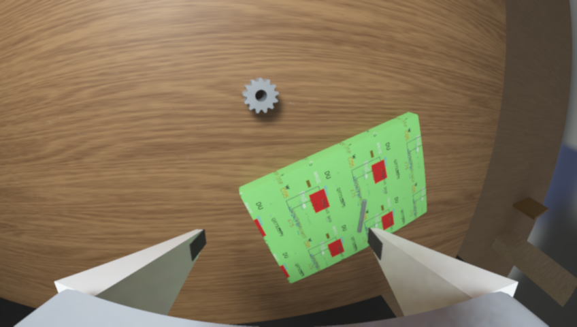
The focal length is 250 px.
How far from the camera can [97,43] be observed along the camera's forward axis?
171 millimetres

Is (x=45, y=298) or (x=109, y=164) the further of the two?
(x=45, y=298)

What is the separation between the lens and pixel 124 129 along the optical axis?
0.679 feet

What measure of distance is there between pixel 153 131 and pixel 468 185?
466 millimetres

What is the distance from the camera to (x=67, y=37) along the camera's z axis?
15.7 cm

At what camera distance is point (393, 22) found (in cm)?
23.2

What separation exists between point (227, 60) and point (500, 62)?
42.1cm

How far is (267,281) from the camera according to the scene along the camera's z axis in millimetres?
312

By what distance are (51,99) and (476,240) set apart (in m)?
3.076

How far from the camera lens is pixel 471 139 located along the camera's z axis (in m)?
0.320

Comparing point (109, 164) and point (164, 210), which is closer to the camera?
point (109, 164)

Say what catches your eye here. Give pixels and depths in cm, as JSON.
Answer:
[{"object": "book", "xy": [332, 195], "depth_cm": 26.7}, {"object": "gear", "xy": [266, 96], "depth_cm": 21.3}]

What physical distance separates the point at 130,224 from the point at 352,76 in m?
0.293

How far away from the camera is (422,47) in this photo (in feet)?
0.819

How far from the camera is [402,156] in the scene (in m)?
0.273

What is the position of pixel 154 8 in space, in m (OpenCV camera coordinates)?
(-0.122, -0.141, 0.176)

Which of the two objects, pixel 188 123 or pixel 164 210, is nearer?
pixel 188 123

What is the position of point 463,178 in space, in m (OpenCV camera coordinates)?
(0.288, 0.024, 0.344)
